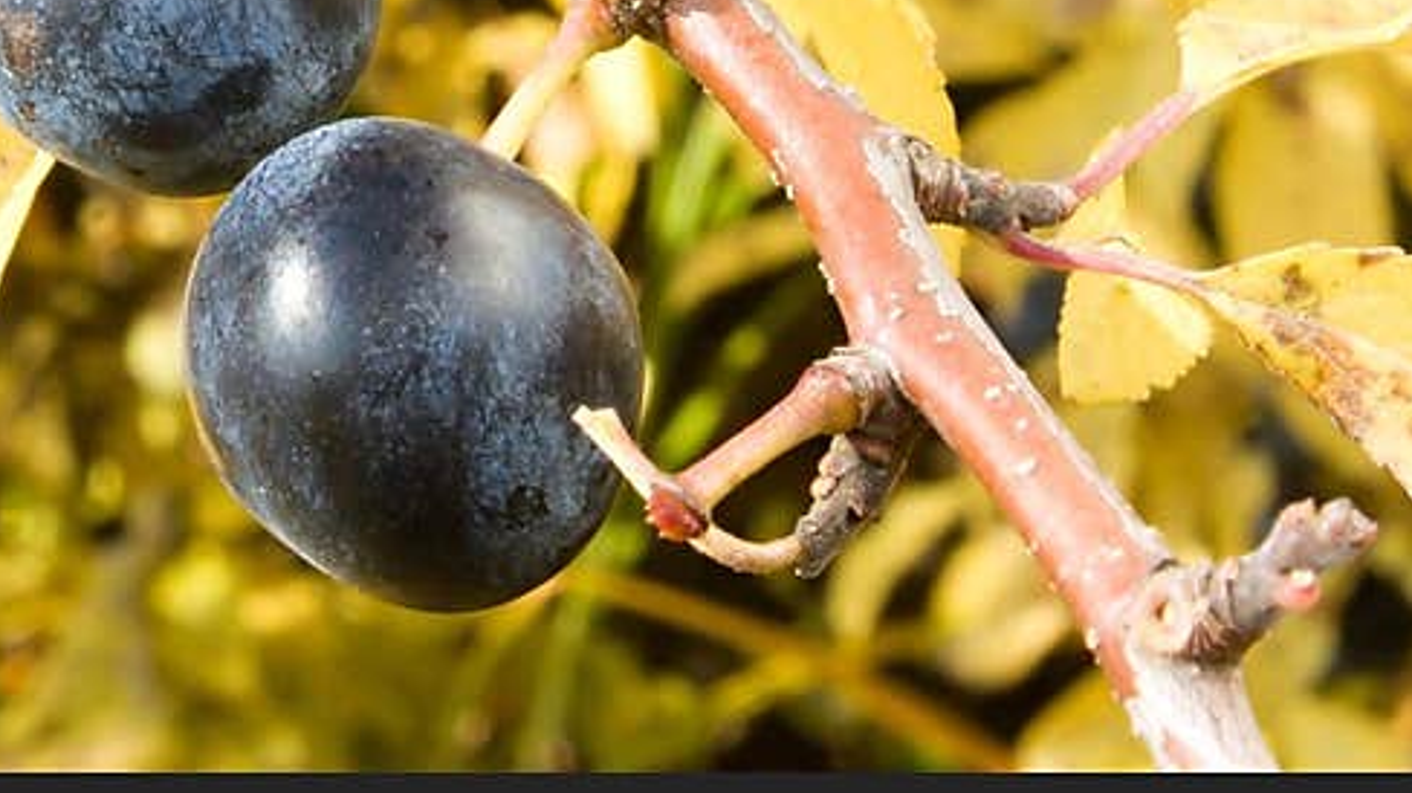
Q: Depth reading at the small thorn on branch located at (x=1251, y=586)? In cm, please. Number only.
A: 9.9
Q: How wide does the dark blue berry located at (x=409, y=363) measure? In cm, please. Number only.
A: 1.3
Q: How far back from the lens is the dark blue berry located at (x=409, y=363)? In cm, please. Number only.
A: 11.5
Q: From the camera, how far is the reddish brown branch located at (x=831, y=195)? In cm, please. Number only.
A: 11.7
